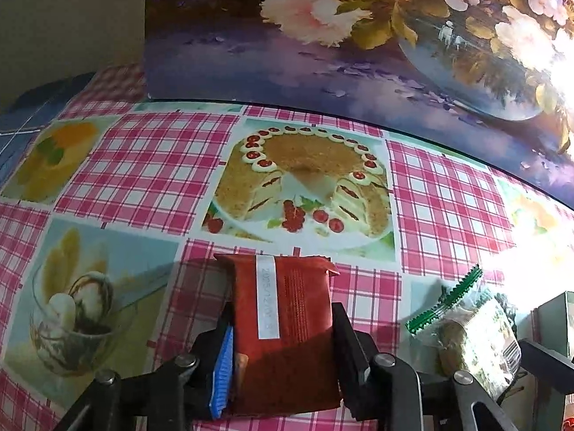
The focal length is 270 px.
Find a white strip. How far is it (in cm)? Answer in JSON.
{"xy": [266, 283], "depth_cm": 11.2}
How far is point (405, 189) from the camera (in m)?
0.182
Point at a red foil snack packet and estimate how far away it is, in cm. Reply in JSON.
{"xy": [283, 354], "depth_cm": 9.9}
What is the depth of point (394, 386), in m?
0.065
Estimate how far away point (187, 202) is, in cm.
16.3
